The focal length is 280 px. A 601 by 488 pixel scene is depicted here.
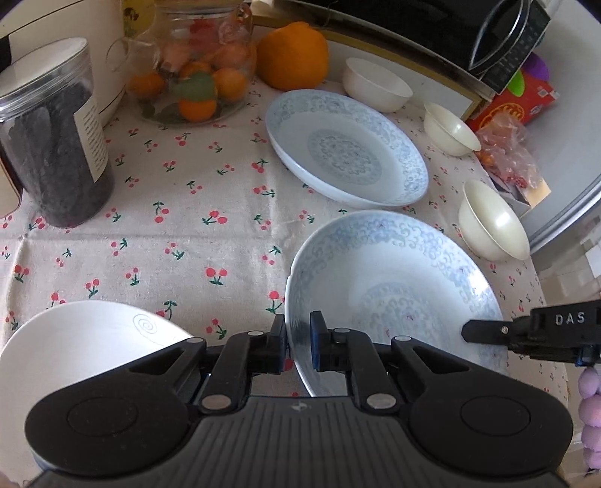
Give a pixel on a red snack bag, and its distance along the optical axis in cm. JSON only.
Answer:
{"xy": [506, 109], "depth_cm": 52.0}

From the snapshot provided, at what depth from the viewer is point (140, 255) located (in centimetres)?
16.4

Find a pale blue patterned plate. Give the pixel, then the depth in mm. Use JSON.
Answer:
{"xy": [394, 293], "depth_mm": 195}

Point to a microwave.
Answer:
(450,26)

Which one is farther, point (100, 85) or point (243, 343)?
point (100, 85)

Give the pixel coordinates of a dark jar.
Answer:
[52,131]

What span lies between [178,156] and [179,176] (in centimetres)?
2.3

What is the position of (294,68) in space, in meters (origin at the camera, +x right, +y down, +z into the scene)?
(-0.004, -0.220, 0.278)

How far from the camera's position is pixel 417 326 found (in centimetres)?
18.6

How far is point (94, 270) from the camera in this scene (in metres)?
0.15

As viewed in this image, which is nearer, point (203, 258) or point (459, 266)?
point (203, 258)

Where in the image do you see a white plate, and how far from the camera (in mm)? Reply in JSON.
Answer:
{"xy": [86, 338], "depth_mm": 115}

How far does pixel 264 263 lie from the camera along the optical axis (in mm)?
187

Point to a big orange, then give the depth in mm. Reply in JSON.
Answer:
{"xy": [291, 56], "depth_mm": 267}

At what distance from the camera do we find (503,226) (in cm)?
28.5

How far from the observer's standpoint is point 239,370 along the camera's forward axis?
0.07 metres

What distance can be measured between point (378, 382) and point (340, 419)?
1.7cm

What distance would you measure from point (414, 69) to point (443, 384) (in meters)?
0.52

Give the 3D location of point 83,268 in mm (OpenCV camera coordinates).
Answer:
(-142, 9, 146)

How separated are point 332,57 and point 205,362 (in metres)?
0.45

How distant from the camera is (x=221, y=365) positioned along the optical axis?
0.248 feet

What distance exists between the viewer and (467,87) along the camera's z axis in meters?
0.43

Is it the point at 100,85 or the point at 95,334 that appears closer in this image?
the point at 95,334
